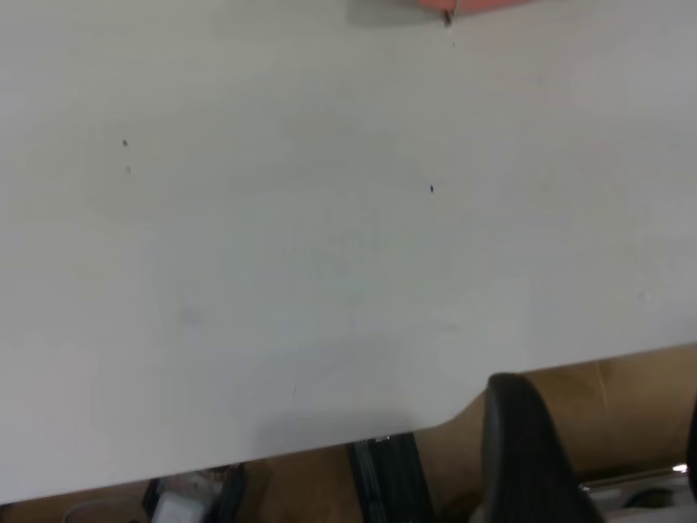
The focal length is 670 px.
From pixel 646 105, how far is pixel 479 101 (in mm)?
114

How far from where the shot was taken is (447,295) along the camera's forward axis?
44.5 cm

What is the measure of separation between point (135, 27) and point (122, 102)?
0.058m

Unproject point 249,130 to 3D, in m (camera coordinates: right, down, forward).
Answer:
(-0.075, -0.099, 0.473)

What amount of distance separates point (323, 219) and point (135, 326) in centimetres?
14.5

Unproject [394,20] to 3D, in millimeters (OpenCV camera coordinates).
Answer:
(28, -180, 484)

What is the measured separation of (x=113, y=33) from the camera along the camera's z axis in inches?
19.28

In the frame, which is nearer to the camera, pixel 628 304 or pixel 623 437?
pixel 628 304

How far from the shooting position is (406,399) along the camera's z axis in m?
0.434

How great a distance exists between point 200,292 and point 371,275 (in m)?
0.116

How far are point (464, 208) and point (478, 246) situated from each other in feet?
0.093

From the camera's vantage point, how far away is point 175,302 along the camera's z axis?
45.2cm

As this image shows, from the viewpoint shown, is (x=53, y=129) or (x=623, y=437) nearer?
(x=53, y=129)

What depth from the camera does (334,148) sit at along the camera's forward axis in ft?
1.535

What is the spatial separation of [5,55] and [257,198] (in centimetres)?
21.6

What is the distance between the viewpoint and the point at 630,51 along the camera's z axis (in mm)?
473

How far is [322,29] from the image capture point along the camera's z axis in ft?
1.591

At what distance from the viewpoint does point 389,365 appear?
0.439 meters

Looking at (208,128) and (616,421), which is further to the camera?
(616,421)

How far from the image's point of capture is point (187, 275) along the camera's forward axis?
45.5cm

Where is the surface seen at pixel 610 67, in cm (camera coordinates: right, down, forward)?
(17.8, -14.2, 47.2)
